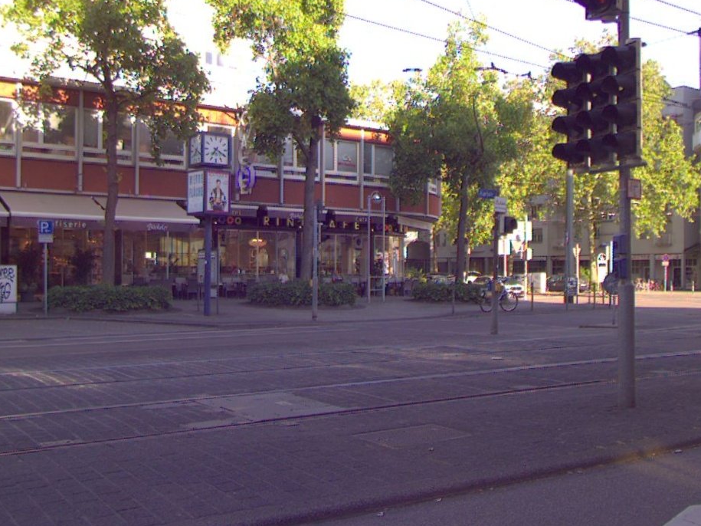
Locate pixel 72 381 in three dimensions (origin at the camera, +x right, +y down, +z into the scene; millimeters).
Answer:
(-3196, 1300, 8428)

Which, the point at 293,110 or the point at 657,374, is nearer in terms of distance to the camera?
the point at 657,374

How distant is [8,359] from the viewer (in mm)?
10365

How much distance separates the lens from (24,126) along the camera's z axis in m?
31.9

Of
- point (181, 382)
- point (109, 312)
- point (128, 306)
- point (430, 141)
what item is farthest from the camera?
point (430, 141)

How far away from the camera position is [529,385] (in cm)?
881

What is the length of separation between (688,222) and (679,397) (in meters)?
75.7

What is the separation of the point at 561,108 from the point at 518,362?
4.17m

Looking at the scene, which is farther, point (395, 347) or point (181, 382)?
point (395, 347)

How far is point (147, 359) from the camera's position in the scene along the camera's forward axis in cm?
1032

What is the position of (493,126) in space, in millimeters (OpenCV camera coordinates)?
(5966, -5505, 32276)

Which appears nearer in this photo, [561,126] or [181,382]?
[561,126]

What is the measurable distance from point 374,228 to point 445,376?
29934 mm

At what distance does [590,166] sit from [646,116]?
226 ft

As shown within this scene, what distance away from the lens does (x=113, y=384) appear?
8281 millimetres

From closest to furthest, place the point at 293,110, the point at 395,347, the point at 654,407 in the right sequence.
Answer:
the point at 654,407 < the point at 395,347 < the point at 293,110

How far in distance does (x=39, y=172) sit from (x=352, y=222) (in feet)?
52.6

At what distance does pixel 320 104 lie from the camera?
2809 cm

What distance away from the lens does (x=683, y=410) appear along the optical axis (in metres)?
7.29

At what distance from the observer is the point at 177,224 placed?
91.7 ft

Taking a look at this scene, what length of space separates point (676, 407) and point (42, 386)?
652 cm

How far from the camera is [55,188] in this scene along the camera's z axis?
27304mm

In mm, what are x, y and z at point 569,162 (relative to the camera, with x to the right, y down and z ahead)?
(2196, -972, 7814)
